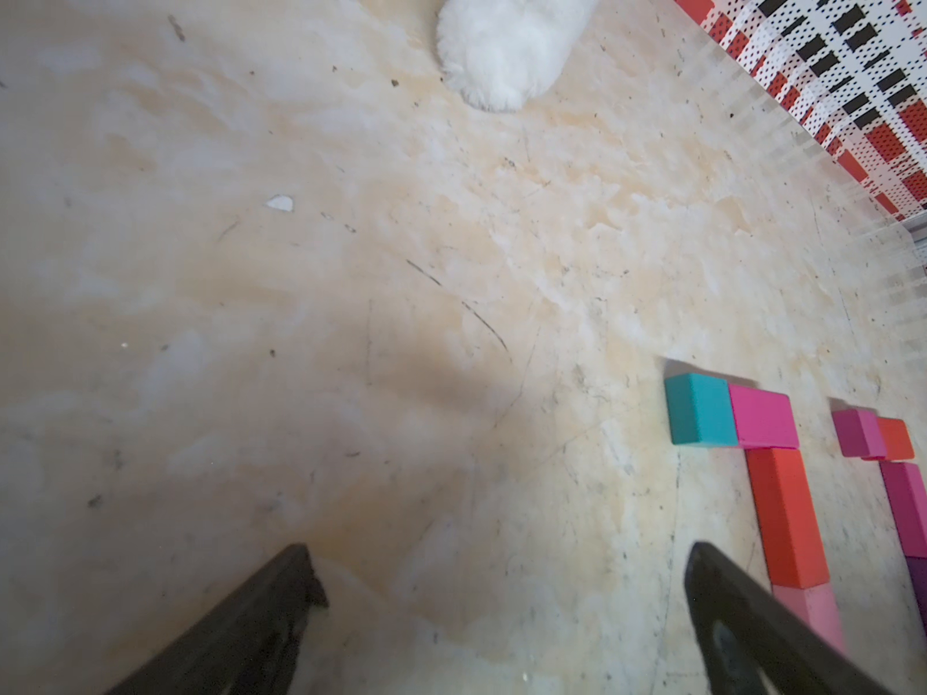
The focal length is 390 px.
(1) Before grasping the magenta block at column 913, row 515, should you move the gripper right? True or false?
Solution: true
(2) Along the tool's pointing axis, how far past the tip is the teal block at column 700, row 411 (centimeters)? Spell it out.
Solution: eight centimetres
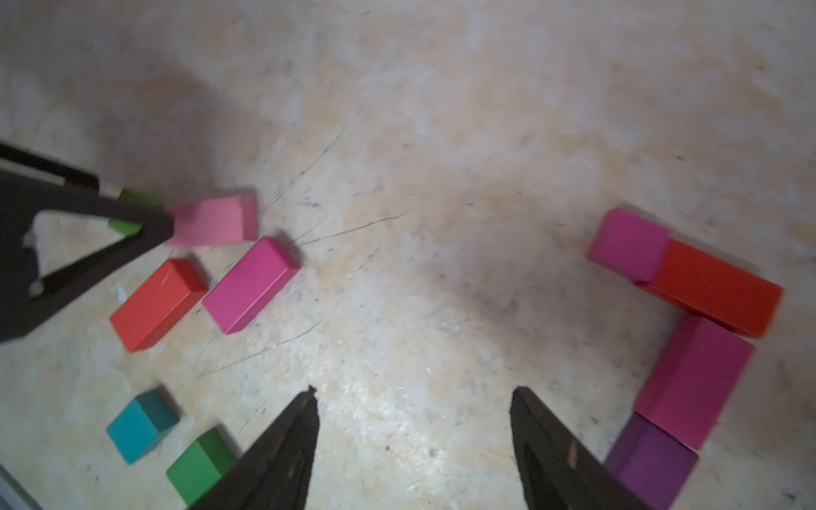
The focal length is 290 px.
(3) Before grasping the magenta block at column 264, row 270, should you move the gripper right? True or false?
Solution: false
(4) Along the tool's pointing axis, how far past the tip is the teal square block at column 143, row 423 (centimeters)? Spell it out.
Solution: six centimetres
